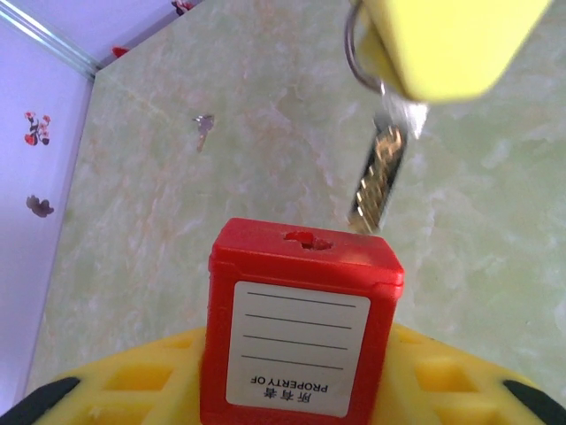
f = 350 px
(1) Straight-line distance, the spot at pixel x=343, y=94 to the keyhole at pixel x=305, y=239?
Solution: Around 306 mm
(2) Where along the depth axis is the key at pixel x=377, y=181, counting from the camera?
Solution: Around 72 mm
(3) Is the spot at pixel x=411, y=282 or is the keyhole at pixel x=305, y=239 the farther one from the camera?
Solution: The spot at pixel x=411, y=282
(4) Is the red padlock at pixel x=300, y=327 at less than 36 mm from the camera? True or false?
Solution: False
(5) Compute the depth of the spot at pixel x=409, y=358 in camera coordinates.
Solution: Around 69 mm
